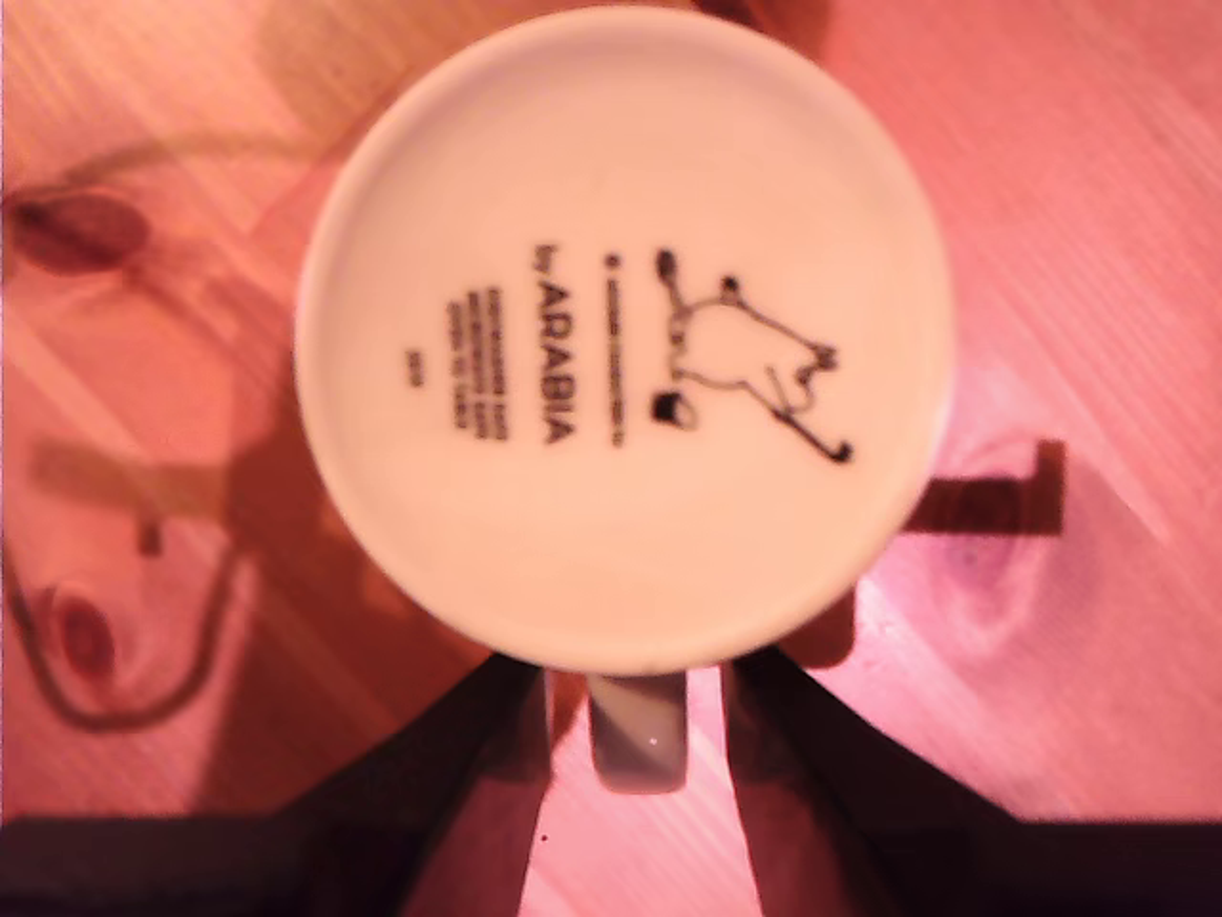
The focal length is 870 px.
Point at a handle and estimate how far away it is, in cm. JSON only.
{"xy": [638, 715], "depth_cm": 11.5}
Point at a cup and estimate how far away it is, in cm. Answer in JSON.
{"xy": [625, 342], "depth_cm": 9.0}
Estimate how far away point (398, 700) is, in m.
0.182
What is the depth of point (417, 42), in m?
0.167
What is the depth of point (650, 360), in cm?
9.0
